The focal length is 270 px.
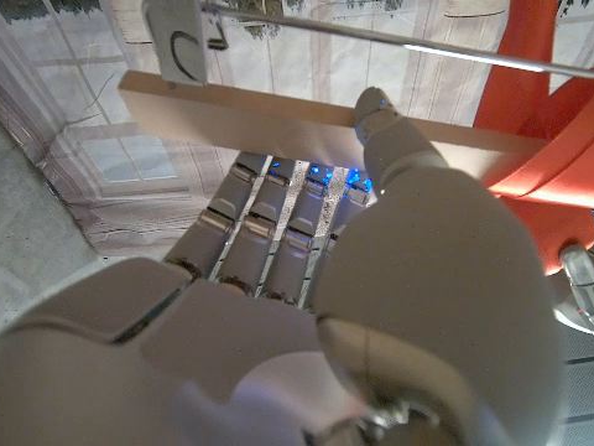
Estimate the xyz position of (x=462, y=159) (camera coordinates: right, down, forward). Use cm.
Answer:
(8.4, -3.0, 13.8)

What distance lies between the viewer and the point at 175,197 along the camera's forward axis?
2.422ft

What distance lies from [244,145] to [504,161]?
131 mm

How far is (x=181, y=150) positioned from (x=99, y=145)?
17.2 cm

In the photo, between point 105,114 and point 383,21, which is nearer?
point 383,21

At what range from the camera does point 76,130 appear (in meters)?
0.610

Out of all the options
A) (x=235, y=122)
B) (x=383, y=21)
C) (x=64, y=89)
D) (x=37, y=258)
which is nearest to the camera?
(x=235, y=122)

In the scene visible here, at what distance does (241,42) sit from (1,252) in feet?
2.112

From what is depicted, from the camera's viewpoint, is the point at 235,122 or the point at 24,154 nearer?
the point at 235,122

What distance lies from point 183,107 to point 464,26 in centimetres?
60.4

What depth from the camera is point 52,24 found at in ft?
1.608

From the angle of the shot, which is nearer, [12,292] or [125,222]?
[12,292]

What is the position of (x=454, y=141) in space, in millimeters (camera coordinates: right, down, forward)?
(78, -37, 134)

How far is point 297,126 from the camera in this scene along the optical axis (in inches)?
5.07

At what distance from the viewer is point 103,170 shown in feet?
2.221

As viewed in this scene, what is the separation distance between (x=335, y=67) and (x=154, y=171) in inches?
18.80

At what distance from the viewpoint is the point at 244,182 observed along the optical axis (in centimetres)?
13.3

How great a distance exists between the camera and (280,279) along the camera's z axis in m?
0.115

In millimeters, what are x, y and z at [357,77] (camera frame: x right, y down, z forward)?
(123, -272, 565)

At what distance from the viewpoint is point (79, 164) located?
662 mm

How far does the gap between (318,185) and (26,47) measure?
666 mm

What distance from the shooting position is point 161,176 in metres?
0.698

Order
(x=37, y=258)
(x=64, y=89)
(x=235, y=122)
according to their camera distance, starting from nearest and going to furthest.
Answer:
(x=235, y=122) → (x=64, y=89) → (x=37, y=258)
